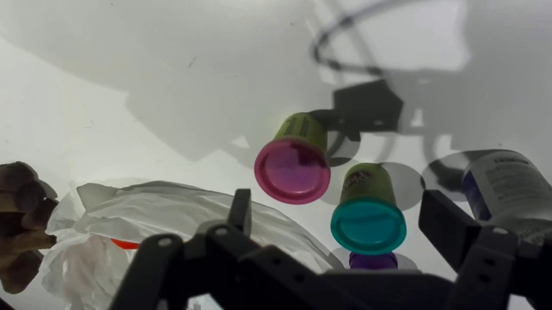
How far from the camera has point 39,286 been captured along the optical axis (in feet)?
1.777

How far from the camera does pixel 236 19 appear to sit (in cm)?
21.3

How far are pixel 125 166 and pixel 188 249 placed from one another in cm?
24.3

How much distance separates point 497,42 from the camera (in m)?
0.185

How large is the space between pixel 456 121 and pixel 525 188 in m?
0.057

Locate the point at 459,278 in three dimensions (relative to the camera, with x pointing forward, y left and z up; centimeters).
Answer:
(8.4, -4.8, -3.2)

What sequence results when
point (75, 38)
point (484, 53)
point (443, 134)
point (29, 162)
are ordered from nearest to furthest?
point (484, 53), point (443, 134), point (75, 38), point (29, 162)

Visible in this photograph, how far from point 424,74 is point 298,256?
201 millimetres

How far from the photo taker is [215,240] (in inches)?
4.32

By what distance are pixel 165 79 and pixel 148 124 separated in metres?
0.051

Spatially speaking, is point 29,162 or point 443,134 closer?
point 443,134

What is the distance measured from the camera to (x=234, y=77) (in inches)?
9.34

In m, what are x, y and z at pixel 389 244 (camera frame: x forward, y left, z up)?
(0.221, -0.078, -0.061)

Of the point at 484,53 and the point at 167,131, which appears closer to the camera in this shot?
the point at 484,53

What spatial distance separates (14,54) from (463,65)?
352 mm

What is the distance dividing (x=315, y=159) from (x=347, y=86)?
60 mm

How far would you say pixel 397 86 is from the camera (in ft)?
0.698

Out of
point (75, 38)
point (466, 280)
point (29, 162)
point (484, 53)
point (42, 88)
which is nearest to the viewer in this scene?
point (466, 280)

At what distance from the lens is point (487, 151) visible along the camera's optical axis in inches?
8.81

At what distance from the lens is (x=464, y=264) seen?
9.0 centimetres

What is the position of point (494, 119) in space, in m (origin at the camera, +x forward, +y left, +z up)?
(0.210, -0.144, 0.025)

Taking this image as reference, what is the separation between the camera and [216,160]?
288 millimetres

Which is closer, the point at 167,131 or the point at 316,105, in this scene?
the point at 316,105
